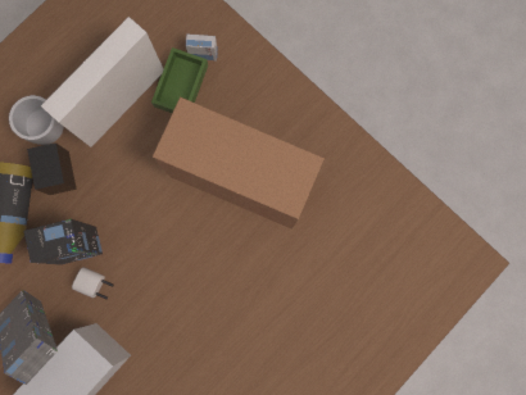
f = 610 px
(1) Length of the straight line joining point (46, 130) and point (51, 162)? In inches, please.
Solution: 1.9 in.
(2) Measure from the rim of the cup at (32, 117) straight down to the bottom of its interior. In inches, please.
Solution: 1.7 in.
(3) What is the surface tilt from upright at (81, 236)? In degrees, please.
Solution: 1°.
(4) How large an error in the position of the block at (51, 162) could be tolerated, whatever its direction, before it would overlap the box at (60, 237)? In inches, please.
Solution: 2.3 in.
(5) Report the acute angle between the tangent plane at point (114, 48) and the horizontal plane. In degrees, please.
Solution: 0°.
